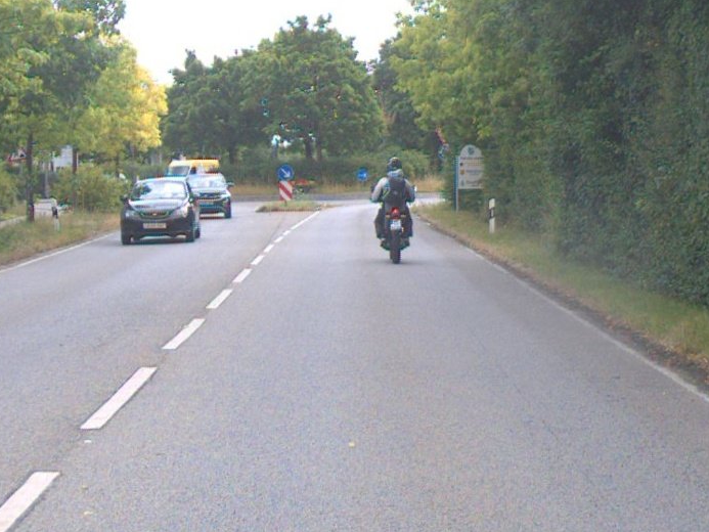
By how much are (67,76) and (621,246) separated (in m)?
21.9

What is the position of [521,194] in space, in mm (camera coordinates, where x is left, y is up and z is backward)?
(-4312, 1762, -42613)

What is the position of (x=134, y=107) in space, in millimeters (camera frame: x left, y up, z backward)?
(7927, 5439, -59402)

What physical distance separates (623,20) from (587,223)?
3889mm

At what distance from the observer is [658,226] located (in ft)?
62.9

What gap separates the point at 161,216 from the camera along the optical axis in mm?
37898

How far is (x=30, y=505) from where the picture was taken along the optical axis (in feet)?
24.9

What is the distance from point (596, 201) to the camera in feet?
82.9

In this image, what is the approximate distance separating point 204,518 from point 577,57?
17.2 metres

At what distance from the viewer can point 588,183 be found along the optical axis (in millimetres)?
24930

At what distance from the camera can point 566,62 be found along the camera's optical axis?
23838 millimetres

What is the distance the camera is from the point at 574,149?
84.1 feet

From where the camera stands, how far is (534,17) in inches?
970

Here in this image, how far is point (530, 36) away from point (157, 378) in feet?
47.3

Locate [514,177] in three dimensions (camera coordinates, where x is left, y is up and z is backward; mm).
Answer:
(-4429, 2341, -45646)

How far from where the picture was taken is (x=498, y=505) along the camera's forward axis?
7721 millimetres

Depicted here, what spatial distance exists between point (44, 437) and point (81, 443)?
294 mm
